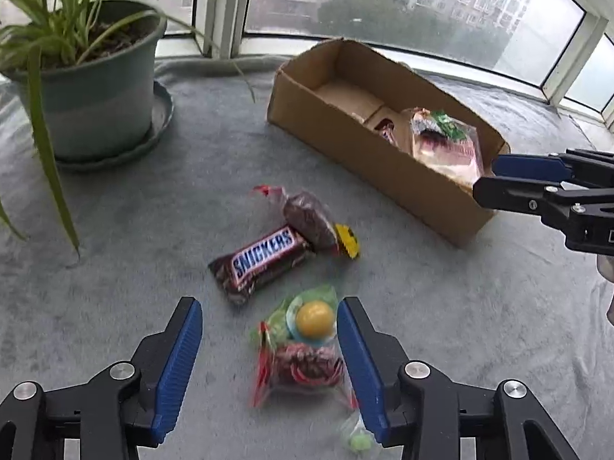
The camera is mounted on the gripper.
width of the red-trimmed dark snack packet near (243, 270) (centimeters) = 3.1
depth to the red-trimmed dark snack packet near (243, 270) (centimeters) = 23.9
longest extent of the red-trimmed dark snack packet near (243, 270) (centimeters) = 7.1
